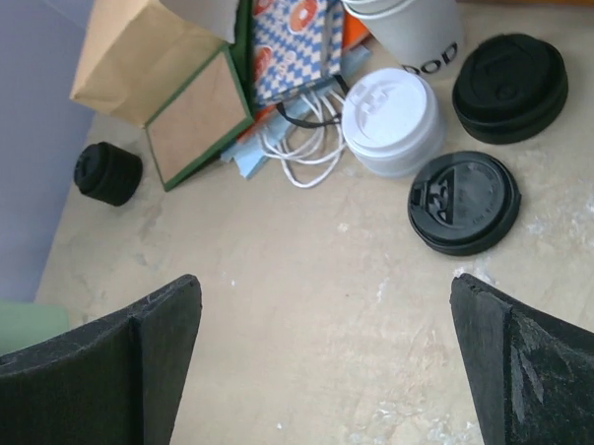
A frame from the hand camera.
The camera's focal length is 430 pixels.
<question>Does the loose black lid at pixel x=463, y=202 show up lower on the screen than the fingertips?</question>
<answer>No.</answer>
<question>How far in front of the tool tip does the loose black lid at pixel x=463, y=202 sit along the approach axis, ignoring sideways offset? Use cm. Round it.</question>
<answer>16 centimetres along the approach axis.</answer>
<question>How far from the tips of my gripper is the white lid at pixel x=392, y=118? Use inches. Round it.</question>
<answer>It's 10 inches.</answer>
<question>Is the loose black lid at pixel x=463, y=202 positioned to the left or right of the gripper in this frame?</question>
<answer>That's right.</answer>
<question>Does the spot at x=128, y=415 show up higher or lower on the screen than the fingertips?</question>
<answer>The spot at x=128, y=415 is lower in the picture.</answer>
